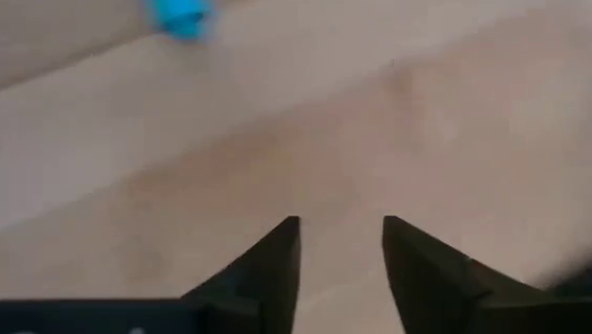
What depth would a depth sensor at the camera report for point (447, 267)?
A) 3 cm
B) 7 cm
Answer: B
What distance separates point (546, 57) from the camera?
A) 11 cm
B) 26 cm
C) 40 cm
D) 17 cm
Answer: D
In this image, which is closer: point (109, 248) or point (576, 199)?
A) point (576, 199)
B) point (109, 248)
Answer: B
